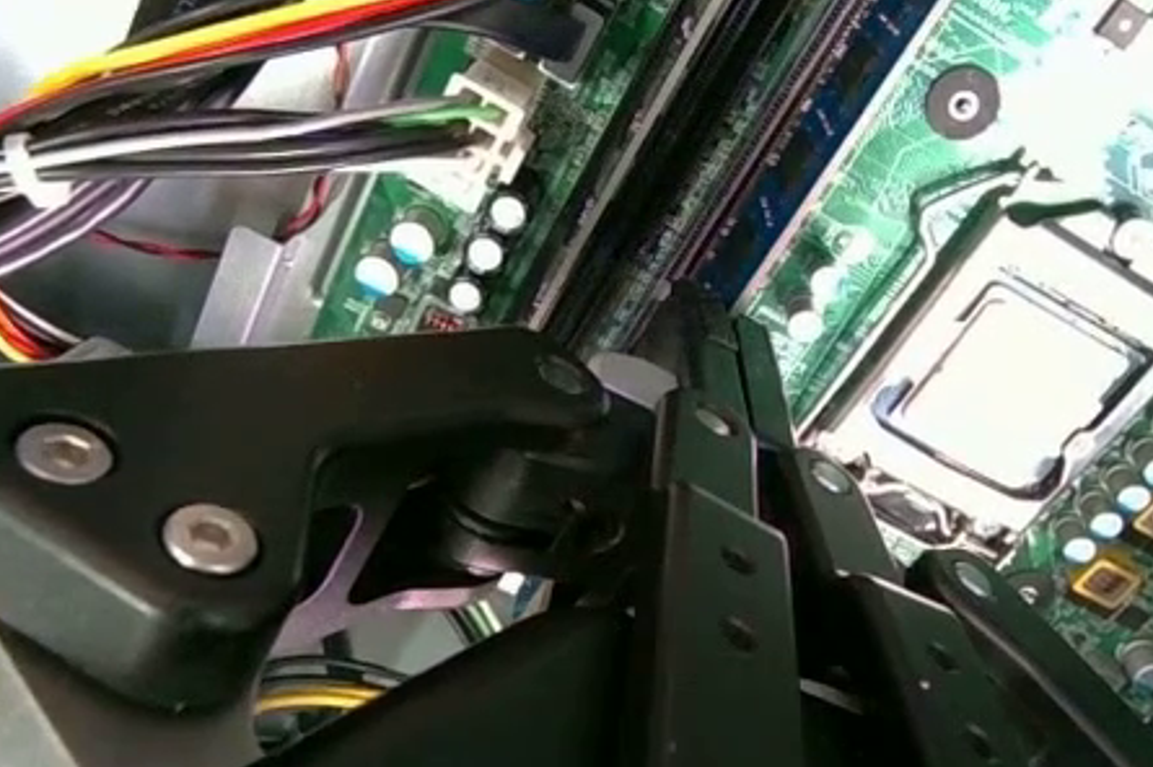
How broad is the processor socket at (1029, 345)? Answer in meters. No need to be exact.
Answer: The processor socket at (1029, 345): about 0.05 m.
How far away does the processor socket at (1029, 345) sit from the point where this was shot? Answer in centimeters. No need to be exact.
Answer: Around 18 cm.
